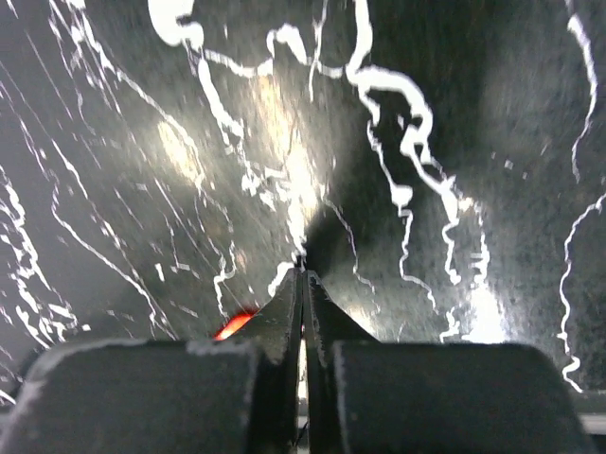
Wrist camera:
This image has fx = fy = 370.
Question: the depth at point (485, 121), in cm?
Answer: 10.6cm

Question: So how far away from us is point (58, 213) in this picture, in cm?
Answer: 16.8cm

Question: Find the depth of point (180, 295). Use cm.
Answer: 17.5cm

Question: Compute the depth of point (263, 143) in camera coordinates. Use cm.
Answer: 12.6cm

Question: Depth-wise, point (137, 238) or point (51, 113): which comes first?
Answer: point (51, 113)

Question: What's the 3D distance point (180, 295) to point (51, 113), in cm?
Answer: 9.2cm

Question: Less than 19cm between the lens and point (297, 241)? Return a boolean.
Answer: true

